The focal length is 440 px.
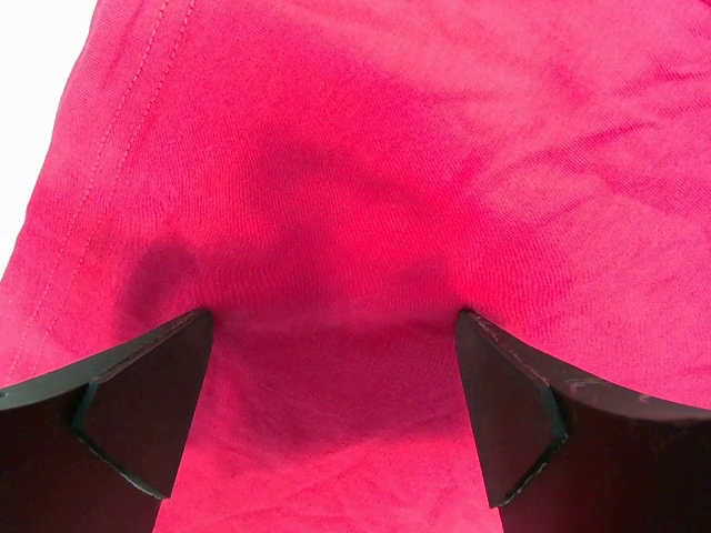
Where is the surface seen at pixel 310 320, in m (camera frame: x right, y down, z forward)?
(-0.013, 0.017, 0.151)

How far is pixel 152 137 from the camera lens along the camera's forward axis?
134mm

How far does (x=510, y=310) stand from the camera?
14.7 centimetres

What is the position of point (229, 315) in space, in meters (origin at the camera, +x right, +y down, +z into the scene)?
(-0.041, 0.016, 0.151)

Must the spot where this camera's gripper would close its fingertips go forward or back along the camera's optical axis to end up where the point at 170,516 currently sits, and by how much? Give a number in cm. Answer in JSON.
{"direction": "forward", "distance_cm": 3.6}

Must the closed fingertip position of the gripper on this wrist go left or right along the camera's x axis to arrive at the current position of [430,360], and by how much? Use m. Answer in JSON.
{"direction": "right", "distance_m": 0.035}

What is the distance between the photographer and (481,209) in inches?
5.35

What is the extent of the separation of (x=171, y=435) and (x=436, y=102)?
12.0 centimetres

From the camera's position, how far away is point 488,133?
130 millimetres

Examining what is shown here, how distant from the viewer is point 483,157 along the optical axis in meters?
0.132

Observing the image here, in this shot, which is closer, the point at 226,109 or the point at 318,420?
the point at 226,109

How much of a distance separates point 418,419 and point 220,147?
120 millimetres

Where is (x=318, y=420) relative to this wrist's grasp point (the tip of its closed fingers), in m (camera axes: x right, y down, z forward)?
(-0.006, 0.041, 0.017)

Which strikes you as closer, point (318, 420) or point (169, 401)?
point (169, 401)

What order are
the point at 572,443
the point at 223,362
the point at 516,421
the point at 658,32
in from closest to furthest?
the point at 572,443 < the point at 516,421 < the point at 658,32 < the point at 223,362

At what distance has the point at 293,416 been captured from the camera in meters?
0.167

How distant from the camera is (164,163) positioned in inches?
5.33

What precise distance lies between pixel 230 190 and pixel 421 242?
0.206ft

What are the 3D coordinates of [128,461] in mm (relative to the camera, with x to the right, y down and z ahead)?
(-48, 42, 95)

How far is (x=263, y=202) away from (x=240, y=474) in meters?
0.114

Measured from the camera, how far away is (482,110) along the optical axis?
0.422ft

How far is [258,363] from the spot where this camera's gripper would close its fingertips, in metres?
0.034

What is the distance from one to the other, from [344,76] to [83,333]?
5.05 inches

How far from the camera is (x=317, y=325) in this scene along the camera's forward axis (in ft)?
0.499

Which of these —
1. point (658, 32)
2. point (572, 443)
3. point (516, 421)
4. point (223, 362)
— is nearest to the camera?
point (572, 443)

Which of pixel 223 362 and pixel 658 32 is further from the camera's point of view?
pixel 223 362

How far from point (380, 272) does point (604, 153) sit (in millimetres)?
78
